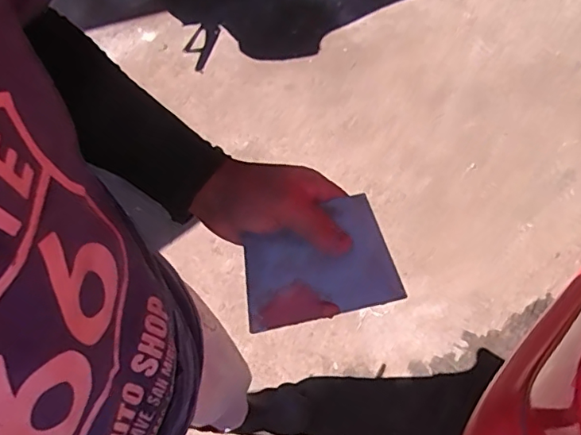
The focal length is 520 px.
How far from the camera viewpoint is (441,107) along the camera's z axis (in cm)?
165.1

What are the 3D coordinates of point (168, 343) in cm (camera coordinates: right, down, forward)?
(-8.3, 8.5, 35.3)

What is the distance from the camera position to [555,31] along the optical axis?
5.642ft

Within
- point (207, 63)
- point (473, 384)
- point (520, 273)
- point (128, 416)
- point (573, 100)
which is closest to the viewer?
point (128, 416)

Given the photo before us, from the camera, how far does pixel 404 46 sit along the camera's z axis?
1772mm

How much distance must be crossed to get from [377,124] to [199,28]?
79.3 centimetres

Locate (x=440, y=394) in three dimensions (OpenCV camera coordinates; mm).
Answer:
(354, 418, 1213)

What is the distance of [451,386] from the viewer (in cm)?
122.5

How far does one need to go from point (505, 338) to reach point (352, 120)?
730mm

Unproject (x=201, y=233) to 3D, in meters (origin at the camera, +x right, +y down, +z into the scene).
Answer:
(-0.251, 0.046, 1.475)

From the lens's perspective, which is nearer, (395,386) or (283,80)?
(395,386)

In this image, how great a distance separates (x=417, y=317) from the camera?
51.00 inches

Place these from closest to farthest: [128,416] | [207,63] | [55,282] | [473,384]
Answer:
[55,282] < [128,416] < [473,384] < [207,63]

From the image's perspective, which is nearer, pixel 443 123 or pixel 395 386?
pixel 395 386

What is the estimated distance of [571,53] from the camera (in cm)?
167.3

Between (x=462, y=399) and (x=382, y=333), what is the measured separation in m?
0.23

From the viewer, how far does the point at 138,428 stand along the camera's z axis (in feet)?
1.10

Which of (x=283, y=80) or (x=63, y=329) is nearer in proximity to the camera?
(x=63, y=329)

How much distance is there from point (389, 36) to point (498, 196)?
708 mm

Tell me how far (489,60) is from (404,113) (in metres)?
0.37

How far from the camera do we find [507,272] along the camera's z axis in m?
1.35

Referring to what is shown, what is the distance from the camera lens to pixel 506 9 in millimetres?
1816

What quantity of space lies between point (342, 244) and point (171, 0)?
6.481 ft
